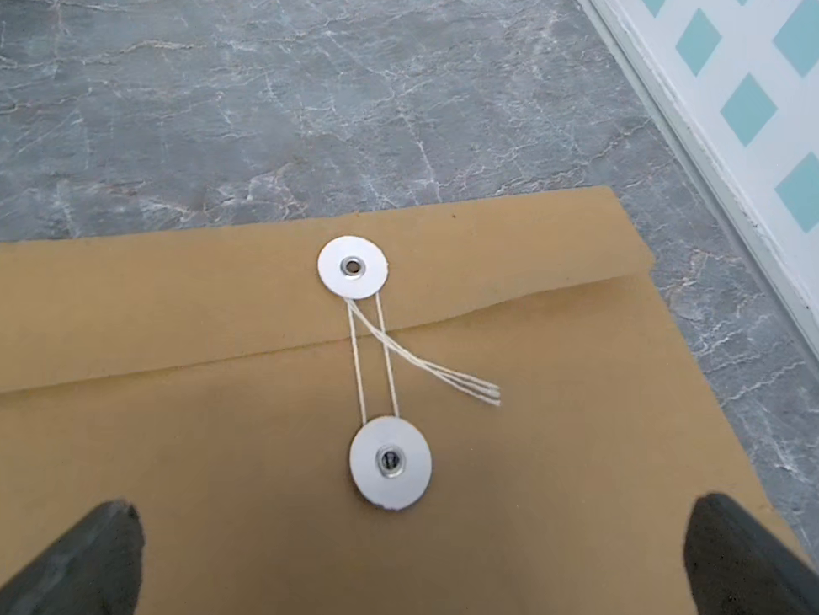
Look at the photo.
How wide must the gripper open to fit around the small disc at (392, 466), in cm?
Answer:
2.4
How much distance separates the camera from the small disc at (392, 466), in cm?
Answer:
16.8
